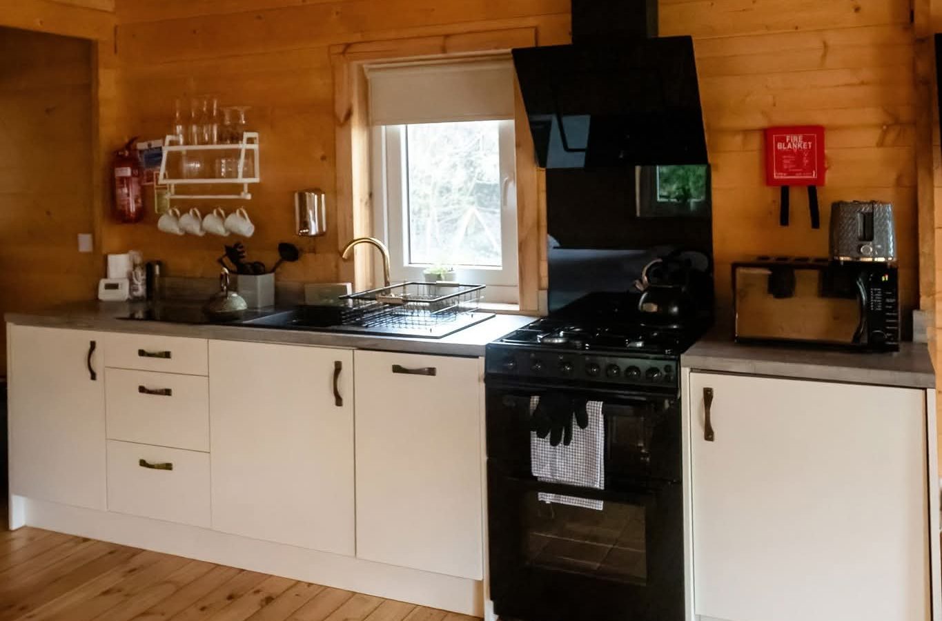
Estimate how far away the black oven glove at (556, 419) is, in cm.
256.8
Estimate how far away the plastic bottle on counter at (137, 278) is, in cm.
394.9
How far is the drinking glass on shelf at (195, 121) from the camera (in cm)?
385.2
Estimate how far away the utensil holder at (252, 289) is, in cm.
363.3
